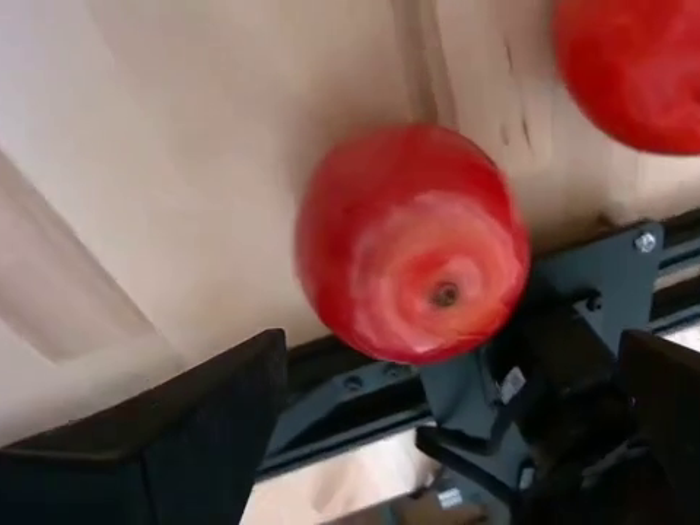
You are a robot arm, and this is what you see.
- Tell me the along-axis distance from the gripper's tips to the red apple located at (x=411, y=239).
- Roughly 0.020m
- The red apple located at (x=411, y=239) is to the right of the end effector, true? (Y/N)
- N
